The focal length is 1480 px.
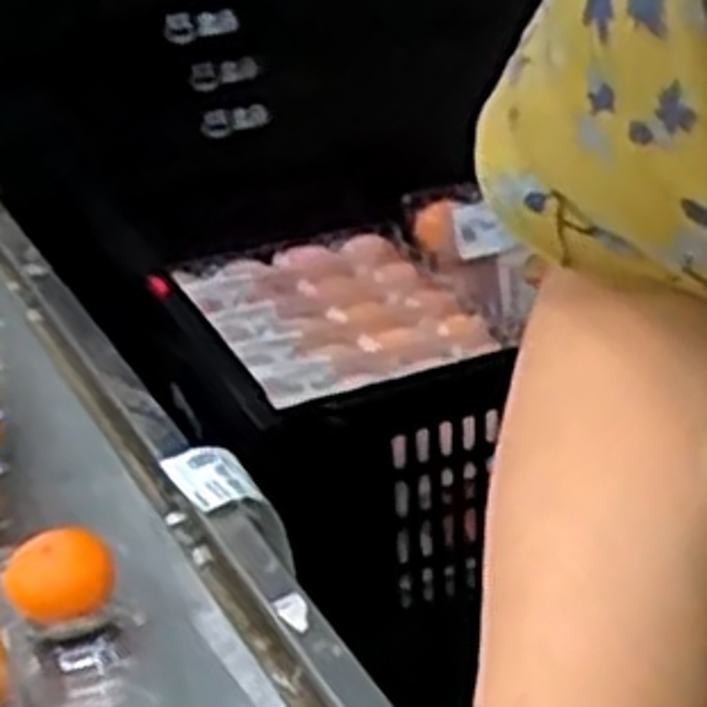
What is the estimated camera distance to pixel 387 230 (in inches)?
47.05

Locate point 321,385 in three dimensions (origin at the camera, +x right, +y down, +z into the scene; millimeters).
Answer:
(-21, 22, 975)

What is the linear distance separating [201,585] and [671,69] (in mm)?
433

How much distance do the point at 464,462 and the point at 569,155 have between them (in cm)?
57.9

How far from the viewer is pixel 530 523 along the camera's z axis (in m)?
0.309

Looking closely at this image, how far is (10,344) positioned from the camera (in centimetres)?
85.9

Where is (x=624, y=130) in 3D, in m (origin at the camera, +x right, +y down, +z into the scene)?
(0.054, -0.044, 0.297)

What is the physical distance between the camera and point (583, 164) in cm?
30.7

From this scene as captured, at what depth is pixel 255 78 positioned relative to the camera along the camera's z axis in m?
1.142

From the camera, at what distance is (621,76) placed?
0.293 meters

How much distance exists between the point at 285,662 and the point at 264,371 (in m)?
0.384

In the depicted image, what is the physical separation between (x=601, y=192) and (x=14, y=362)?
57.9 centimetres

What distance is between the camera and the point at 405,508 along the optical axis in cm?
86.6

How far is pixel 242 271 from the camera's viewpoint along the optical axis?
1.147m

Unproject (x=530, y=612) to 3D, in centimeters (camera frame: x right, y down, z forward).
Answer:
(3.6, 5.3, 29.6)

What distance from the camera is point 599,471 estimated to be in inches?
12.05
